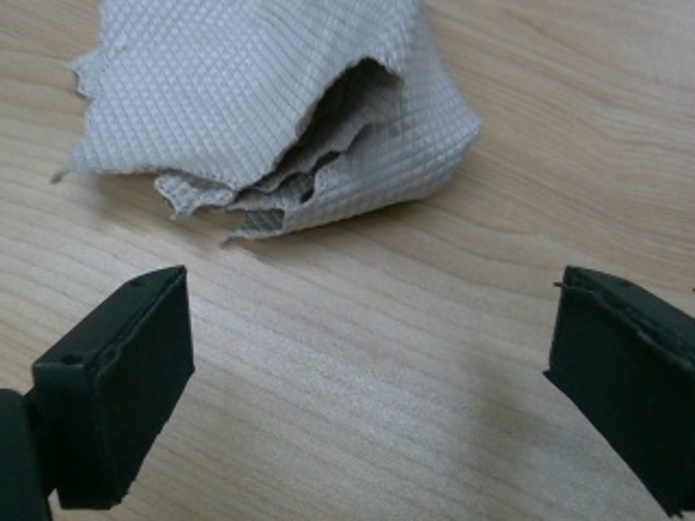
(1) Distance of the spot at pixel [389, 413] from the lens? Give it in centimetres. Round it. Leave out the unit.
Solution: 11
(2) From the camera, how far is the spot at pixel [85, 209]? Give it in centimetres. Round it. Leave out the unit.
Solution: 14
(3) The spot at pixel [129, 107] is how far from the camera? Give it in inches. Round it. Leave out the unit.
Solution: 5
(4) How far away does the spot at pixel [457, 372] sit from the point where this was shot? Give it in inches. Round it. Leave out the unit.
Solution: 5
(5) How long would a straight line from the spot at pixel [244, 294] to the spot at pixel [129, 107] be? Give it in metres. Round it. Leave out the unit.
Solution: 0.07
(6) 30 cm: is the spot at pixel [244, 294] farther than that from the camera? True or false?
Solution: False.
